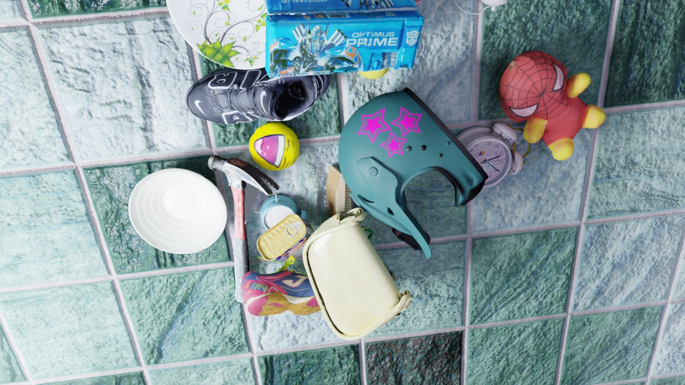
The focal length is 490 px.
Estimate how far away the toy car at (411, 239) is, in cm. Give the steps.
Edge pixels: (391, 231), (430, 240)
Actual size ≈ 8.1 cm
Apparent size = √((430 - 391)² + (240 - 231)²) = 40 px
Distance from the camera = focal length × actual size / apparent size = 490 × 8.1 / 40 = 99.2 cm
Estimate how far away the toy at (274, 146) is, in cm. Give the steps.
Edge pixels: (249, 146), (299, 146)
Actual size ≈ 9.4 cm
Apparent size = 299 - 249 = 50 px
Distance from the camera = focal length × actual size / apparent size = 490 × 9.4 / 50 = 92.1 cm
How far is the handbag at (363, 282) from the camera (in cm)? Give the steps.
Edge pixels: (322, 223), (379, 326)
Actual size ≈ 22.1 cm
Apparent size = √((379 - 322)² + (326 - 223)²) = 118 px
Distance from the camera = focal length × actual size / apparent size = 490 × 22.1 / 118 = 91.8 cm
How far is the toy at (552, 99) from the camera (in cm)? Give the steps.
Edge pixels: (519, 54), (595, 128)
Actual size ≈ 19.2 cm
Apparent size = √((595 - 519)² + (128 - 54)²) = 106 px
Distance from the camera = focal length × actual size / apparent size = 490 × 19.2 / 106 = 88.8 cm
